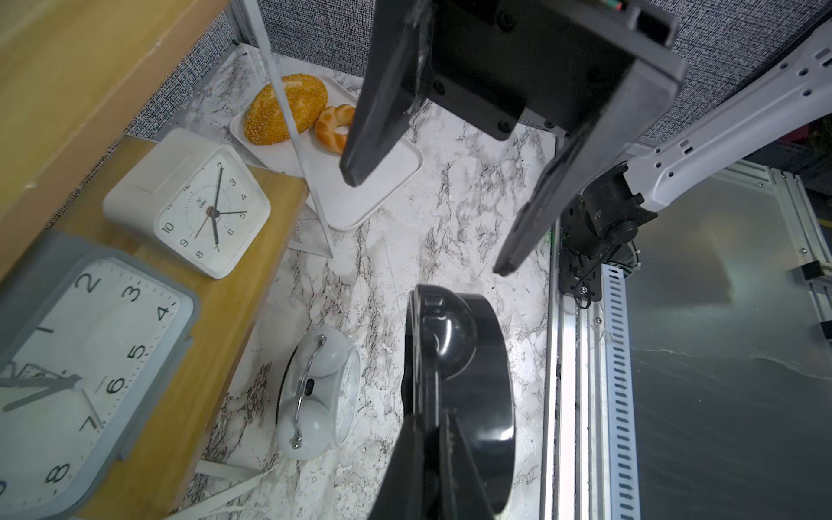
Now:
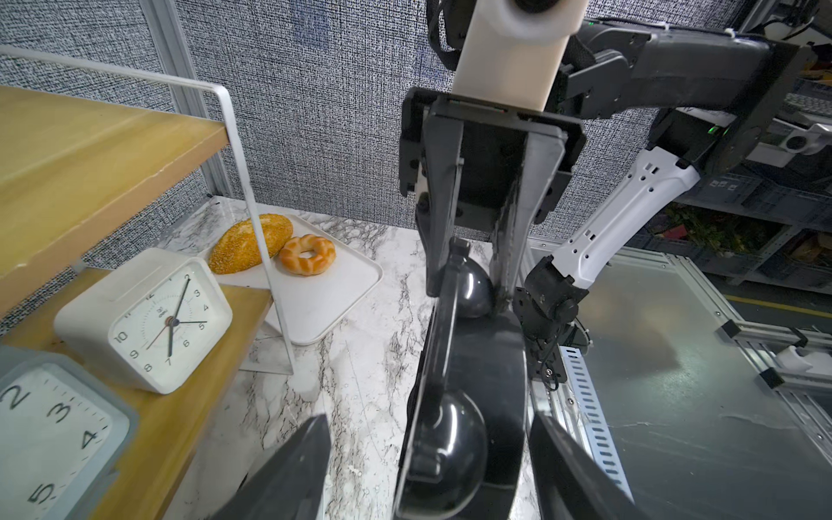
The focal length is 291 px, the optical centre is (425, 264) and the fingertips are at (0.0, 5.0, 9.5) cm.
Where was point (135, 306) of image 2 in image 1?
[174, 197]
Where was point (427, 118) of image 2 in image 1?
[506, 0]
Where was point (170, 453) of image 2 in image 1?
[231, 327]
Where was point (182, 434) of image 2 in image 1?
[241, 308]
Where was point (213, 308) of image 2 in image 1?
[251, 197]
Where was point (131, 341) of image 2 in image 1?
[179, 231]
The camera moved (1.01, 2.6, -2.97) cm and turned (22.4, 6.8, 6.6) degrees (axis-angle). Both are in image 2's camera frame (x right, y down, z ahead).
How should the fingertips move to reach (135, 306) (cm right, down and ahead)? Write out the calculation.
Same point in image 1: (174, 197)
Lens distortion: small, but non-square pixels can throw off triangulation
Estimated depth: about 20.2 cm
Right of the camera: about -20.2 cm
Down from the camera: about 2.7 cm
Offset = (right, down, depth) - fingertips = (-20.2, 2.7, 20.2) - (0.0, 5.0, 9.5) = (-20.2, -2.3, 10.7) cm
Between the fingers? no
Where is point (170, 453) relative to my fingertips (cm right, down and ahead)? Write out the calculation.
Same point in image 1: (231, 327)
Lens distortion: small, but non-square pixels can throw off triangulation
Estimated depth: about 21.4 cm
Right of the camera: about -18.9 cm
Down from the camera: about 13.0 cm
Offset = (right, down, depth) - fingertips = (-18.9, 13.0, 21.4) - (0.0, 5.0, 9.5) = (-18.9, 8.0, 11.9) cm
Between the fingers? no
